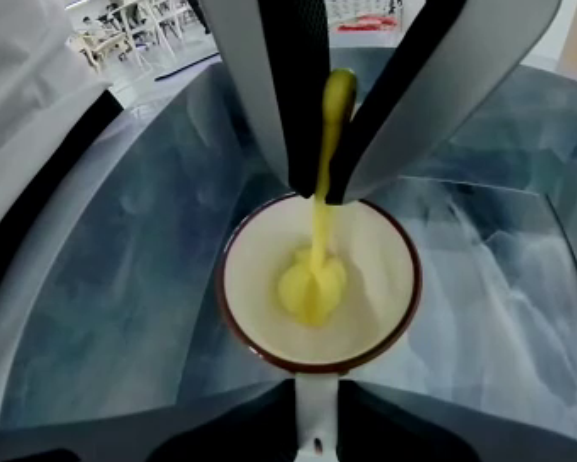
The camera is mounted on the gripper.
farther from lens, the cup near (365, 301) or point (526, 80) = point (526, 80)
point (477, 116) distance from viewpoint (cm) = 18
depth at point (453, 167) (cm) = 22
point (117, 174) camera range (cm) = 12
proximity winner point (496, 106) vs point (413, 143) = point (413, 143)
distance from camera to point (530, 255) (cm) = 17
